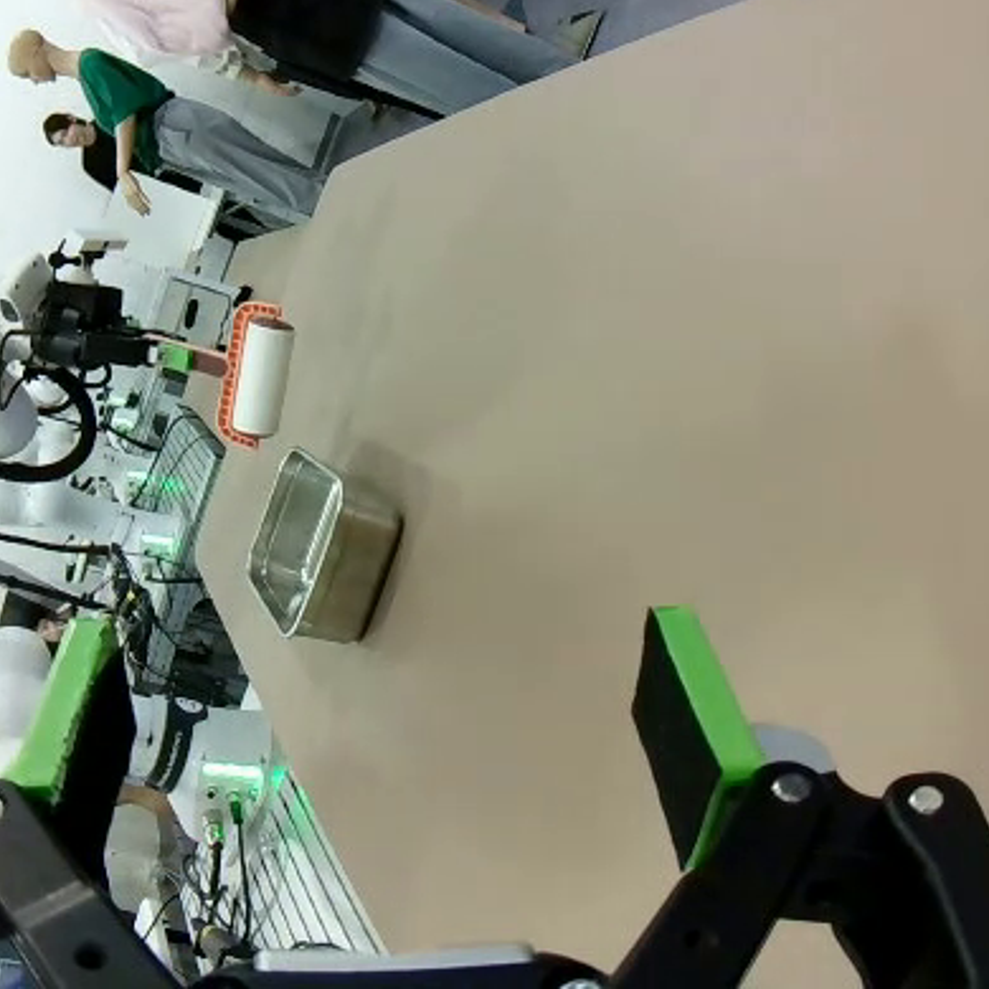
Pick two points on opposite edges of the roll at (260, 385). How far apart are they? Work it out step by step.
True size: about 10.8 cm
Endpoints: (252, 433), (272, 318)
Size in the image = sqrt((272 - 252)^2 + (433 - 318)^2) = 117 px
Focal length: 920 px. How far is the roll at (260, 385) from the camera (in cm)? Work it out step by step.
Depth = focal length * true size / size in the image = 920 * 10.8 / 117 = 84.9 cm
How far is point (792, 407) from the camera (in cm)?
36.5
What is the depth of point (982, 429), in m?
0.27
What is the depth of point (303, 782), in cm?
67.4
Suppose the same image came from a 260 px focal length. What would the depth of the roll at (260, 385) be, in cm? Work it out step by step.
Depth = focal length * true size / size in the image = 260 * 10.8 / 117 = 24.0 cm
